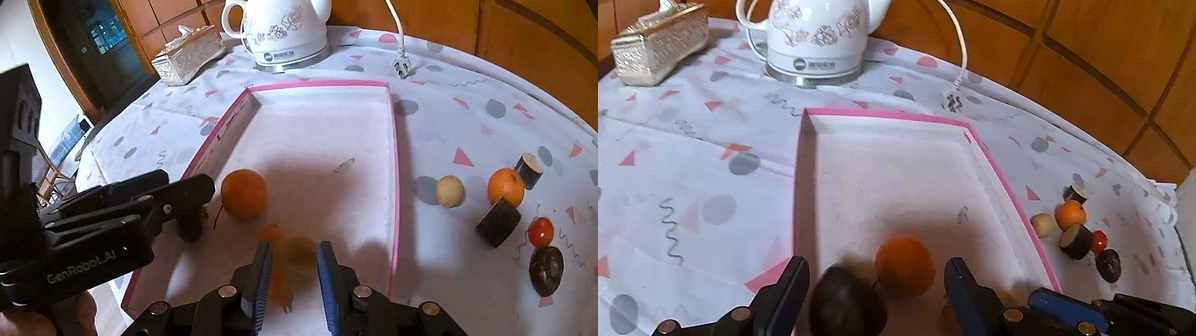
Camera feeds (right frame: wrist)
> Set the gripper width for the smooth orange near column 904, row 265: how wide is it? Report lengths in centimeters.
3.5 cm
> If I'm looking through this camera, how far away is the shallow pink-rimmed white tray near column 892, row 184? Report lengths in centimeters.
24.2 cm
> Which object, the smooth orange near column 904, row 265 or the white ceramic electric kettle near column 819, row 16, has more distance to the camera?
The white ceramic electric kettle
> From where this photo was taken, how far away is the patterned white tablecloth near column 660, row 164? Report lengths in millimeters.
204 mm
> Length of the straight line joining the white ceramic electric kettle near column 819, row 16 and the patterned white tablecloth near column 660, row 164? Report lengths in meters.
0.248 m
